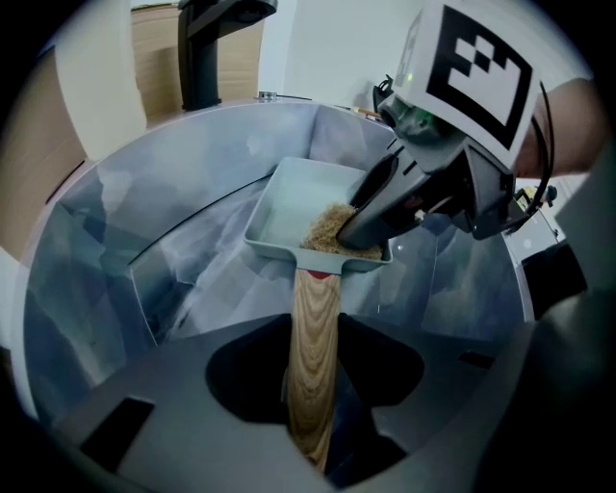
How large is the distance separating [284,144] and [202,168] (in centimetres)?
15.4

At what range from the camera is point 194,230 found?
0.17 metres

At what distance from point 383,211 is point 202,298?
0.19m

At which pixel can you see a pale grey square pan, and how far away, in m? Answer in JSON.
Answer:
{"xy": [306, 207], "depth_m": 0.227}

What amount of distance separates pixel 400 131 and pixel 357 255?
0.398 ft

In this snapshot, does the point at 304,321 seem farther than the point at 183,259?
No

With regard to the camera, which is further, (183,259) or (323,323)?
(183,259)

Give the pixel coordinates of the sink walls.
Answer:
(143,221)

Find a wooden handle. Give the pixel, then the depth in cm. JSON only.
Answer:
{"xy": [313, 355], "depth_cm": 7.9}

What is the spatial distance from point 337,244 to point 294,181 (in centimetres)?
17.5

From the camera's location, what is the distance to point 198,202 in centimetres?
18.0

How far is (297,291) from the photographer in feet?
0.38

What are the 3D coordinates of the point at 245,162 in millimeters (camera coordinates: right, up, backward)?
(-104, 131, -203)

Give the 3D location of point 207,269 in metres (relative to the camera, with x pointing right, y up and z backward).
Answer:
(-0.121, -0.029, -0.148)

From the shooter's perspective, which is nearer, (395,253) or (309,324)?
(309,324)

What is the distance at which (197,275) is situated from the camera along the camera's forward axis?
142 millimetres

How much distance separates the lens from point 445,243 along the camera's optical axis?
8.21 inches

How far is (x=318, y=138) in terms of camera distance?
0.908 ft

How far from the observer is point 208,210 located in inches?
7.81

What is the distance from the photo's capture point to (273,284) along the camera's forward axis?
152 mm
